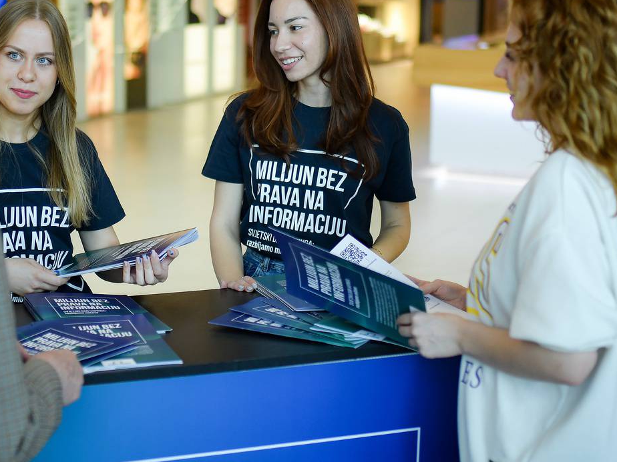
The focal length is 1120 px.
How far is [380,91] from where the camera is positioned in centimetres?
1489

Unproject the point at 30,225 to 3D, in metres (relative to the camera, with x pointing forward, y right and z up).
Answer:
(2.51, -0.63, 0.01)

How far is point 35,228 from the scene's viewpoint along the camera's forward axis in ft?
8.26

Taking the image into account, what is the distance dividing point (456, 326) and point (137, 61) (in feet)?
37.5

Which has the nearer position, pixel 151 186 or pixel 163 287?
pixel 163 287

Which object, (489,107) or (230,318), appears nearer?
(230,318)

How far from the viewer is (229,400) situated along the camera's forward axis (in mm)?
1993

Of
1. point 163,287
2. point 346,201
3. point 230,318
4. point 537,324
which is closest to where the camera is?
point 537,324

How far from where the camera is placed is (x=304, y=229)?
2.69 meters

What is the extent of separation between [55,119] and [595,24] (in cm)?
136

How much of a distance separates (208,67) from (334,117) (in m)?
11.9

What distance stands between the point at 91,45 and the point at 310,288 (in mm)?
10493

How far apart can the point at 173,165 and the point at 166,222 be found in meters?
2.10

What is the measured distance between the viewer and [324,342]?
2.06m

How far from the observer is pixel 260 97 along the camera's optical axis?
271 centimetres

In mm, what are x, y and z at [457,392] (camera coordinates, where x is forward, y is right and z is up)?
(2166, 283, -308)

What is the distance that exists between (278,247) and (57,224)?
0.52 meters

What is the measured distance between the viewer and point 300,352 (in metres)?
2.03

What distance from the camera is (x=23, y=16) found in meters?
2.41

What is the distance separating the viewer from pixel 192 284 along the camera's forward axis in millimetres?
5828

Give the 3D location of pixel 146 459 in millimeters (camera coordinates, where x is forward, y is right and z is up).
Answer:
(1972, -285, -401)

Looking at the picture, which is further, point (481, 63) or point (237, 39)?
point (237, 39)

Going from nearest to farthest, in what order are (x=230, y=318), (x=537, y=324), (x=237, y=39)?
(x=537, y=324), (x=230, y=318), (x=237, y=39)
